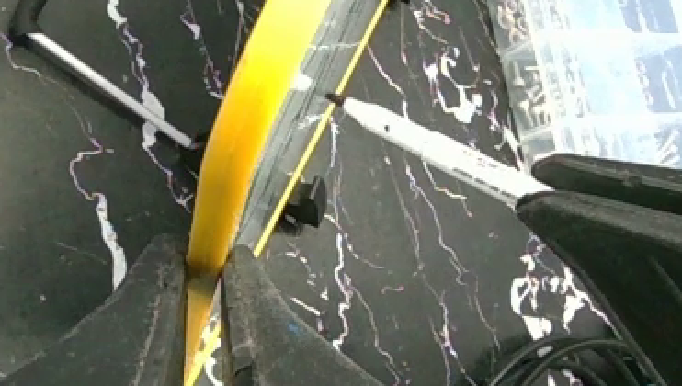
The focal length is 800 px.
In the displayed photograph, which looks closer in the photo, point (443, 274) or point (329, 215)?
point (329, 215)

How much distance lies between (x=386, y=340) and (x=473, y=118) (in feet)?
0.47

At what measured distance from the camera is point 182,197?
0.37 m

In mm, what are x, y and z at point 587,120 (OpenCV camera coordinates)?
(139, -42, 482)

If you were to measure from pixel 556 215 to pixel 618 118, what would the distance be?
0.27 meters

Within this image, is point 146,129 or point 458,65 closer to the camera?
point 146,129

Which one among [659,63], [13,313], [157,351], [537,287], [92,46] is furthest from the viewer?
[659,63]

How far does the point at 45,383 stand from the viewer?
77 millimetres

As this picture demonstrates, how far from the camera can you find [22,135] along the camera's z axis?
33.2cm

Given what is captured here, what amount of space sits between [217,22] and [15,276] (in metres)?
0.16

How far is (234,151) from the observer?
98 millimetres

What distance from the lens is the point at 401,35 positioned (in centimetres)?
46.0

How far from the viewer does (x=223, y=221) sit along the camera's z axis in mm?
114

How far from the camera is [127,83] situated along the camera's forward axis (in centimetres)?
36.4

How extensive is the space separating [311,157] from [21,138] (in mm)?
147

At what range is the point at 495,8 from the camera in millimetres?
495

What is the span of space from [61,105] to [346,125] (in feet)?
0.50

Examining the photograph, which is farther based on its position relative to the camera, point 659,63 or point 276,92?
point 659,63

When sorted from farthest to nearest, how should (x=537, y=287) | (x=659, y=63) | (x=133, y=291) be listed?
(x=659, y=63)
(x=537, y=287)
(x=133, y=291)

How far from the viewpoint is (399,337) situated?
418mm

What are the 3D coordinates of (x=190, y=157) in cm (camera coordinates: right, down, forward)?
(-7.2, -1.7, 37.4)

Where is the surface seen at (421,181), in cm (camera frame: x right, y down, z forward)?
(4.2, -0.7, 44.5)

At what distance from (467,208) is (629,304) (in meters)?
0.21
